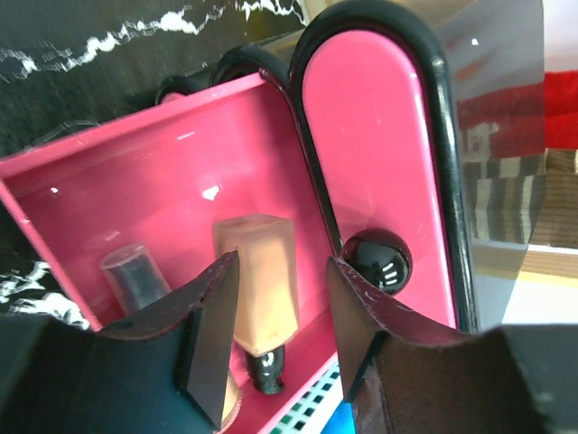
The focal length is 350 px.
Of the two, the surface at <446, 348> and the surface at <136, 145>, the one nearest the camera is the surface at <446, 348>.
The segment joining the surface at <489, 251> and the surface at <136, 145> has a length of 164 millimetres.
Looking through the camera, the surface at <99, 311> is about 143 millimetres away.
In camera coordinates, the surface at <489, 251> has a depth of 162 millimetres.
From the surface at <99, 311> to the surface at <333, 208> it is 109 millimetres.
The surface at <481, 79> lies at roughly 139 millimetres from the camera.
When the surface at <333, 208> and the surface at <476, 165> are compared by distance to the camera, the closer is the surface at <476, 165>.
